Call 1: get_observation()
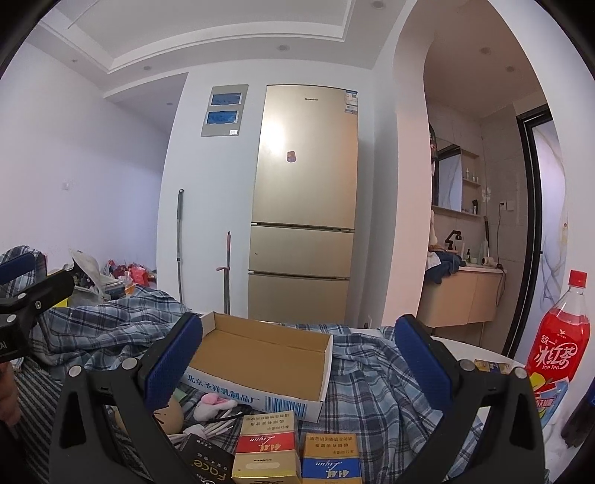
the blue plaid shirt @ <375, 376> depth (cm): 31.5
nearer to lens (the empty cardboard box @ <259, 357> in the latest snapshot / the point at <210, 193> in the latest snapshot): empty cardboard box @ <259, 357> in the latest snapshot
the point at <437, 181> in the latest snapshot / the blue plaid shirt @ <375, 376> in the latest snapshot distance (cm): 194.2
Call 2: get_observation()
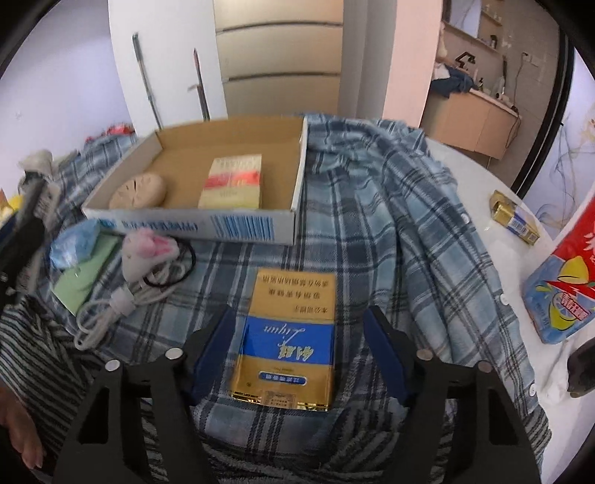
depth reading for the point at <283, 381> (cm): 11.0
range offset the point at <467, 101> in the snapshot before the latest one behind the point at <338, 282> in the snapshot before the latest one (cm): 17.8
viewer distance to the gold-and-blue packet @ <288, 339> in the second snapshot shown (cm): 12.5
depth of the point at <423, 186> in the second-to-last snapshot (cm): 117.8
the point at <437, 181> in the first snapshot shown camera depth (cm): 168.6
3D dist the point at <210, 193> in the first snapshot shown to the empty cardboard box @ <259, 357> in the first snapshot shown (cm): 154.1
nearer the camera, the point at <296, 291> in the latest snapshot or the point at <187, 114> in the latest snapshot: point at <296, 291> in the latest snapshot
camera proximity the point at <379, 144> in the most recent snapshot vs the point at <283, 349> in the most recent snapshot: point at <283, 349> in the most recent snapshot
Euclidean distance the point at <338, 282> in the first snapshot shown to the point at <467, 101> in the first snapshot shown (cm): 206.1
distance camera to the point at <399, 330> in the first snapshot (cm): 9.6
